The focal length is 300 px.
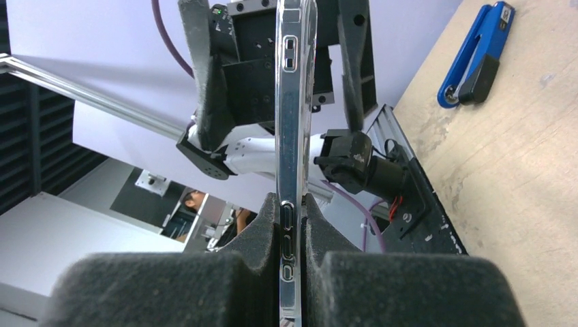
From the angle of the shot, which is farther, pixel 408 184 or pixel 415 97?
pixel 415 97

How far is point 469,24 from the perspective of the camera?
50.1 cm

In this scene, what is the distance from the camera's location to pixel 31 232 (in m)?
2.506

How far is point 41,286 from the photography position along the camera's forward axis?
88.29 inches

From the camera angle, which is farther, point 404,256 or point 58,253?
point 58,253

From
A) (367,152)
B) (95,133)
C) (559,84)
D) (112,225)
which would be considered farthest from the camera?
(112,225)

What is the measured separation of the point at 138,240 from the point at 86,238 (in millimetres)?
431

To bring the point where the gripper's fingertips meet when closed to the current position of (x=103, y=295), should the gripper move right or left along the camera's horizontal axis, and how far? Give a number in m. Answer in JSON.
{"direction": "left", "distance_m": 0.019}

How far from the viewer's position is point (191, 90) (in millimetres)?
750

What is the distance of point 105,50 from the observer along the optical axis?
71.2 cm

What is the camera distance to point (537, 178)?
0.276 m

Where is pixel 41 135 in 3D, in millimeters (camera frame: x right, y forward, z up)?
(-2218, 2558, 285)

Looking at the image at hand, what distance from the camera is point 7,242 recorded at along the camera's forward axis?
2379mm

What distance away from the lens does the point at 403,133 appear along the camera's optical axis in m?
0.591

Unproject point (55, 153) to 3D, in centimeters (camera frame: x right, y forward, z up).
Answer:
(-230.7, 282.2, 14.3)

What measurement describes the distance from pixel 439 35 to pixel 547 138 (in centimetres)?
42.6

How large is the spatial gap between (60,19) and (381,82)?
764 millimetres

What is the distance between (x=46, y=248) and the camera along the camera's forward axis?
245.8cm

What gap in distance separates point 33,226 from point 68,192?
1.938 feet

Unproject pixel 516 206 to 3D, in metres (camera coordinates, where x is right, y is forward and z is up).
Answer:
(0.217, 0.285, -0.037)

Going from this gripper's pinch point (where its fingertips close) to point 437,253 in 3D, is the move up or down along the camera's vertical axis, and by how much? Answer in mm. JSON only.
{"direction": "down", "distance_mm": 89}

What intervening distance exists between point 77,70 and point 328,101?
799 millimetres

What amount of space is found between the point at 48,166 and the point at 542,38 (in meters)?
3.613

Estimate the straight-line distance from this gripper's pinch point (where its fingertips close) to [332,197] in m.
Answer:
0.721

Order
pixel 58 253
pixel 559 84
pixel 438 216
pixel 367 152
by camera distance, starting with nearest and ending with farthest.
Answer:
pixel 559 84
pixel 438 216
pixel 367 152
pixel 58 253

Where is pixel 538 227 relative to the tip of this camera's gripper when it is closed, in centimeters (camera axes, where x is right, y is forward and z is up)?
(21.6, 10.8, -3.7)

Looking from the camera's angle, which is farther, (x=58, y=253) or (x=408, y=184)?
(x=58, y=253)
